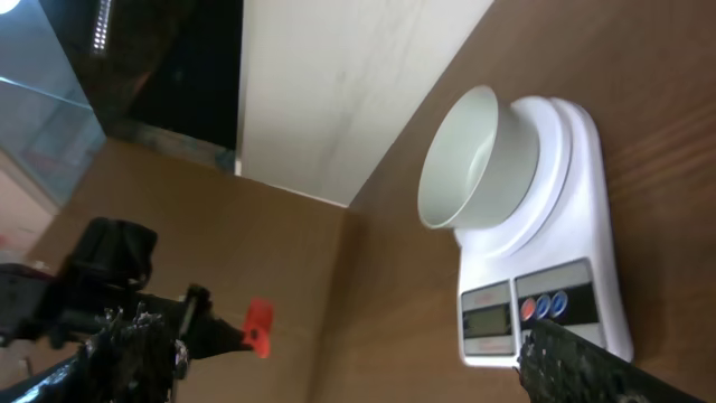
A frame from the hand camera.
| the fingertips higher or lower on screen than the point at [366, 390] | Higher. |
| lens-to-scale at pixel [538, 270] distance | 10.1 inches. |
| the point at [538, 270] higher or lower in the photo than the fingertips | Higher. |
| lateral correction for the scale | Right. |
